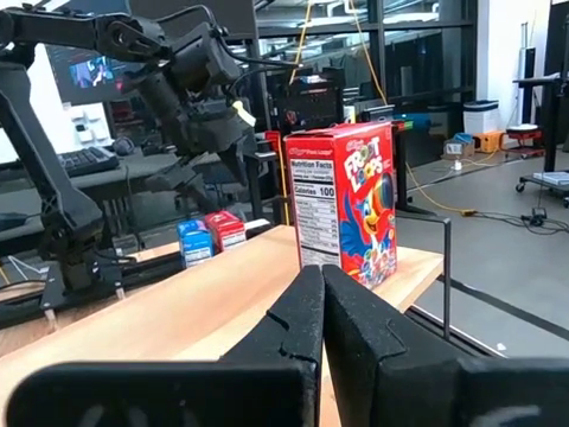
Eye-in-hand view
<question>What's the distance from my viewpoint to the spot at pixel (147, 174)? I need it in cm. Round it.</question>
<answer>102</answer>
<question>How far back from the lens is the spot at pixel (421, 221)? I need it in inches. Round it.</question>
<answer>122</answer>
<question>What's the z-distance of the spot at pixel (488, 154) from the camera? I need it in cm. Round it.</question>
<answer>484</answer>
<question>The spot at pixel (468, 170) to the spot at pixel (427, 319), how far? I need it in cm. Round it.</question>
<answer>438</answer>
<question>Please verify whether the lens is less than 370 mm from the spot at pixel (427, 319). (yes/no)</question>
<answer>No.</answer>
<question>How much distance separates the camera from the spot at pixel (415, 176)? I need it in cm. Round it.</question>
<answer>430</answer>
